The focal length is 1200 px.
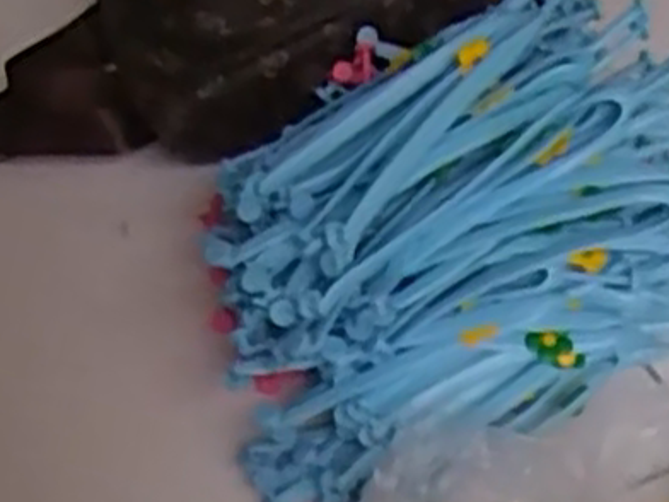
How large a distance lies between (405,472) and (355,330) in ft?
0.226

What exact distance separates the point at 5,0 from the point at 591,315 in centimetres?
66.1

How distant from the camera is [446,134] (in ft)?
1.839

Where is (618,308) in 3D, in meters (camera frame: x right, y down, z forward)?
(0.137, 0.028, 0.571)

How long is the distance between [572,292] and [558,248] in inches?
0.91

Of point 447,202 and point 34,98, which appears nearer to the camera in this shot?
point 447,202

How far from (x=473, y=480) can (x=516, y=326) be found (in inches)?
2.99

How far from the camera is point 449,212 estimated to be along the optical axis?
0.566 metres

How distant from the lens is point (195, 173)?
0.742 m

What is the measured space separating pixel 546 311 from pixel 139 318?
0.253 metres

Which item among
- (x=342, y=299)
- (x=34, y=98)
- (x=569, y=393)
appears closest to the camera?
(x=342, y=299)

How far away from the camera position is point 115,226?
74.1 centimetres

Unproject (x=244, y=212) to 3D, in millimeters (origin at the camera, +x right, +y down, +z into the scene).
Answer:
(-42, -18, 580)

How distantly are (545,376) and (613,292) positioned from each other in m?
0.055

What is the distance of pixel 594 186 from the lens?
1.832 feet

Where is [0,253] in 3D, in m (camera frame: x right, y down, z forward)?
(-0.202, 0.002, 0.749)

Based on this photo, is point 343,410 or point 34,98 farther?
point 34,98

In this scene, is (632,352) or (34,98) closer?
(632,352)

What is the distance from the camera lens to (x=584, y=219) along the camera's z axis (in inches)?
21.82

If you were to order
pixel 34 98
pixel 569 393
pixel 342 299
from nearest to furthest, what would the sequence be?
1. pixel 342 299
2. pixel 569 393
3. pixel 34 98

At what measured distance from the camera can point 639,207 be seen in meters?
0.565

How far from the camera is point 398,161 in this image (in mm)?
564

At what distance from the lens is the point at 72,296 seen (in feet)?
2.377
